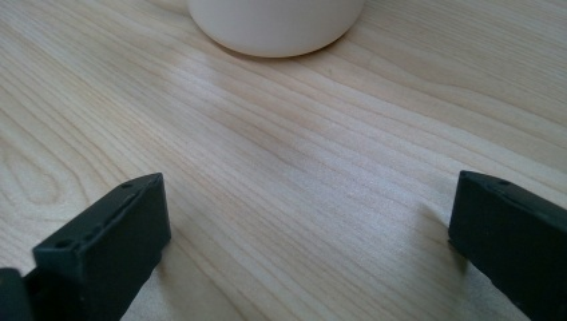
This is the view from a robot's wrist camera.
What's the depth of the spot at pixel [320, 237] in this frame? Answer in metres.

0.095 metres

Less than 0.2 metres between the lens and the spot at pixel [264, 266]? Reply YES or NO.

YES

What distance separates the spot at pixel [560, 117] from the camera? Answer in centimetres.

11.6 centimetres

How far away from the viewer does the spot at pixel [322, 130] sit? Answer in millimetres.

113 millimetres

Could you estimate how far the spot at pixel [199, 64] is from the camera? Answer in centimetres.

12.9 centimetres

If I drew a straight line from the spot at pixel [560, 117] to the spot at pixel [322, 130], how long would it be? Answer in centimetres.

9.7 centimetres

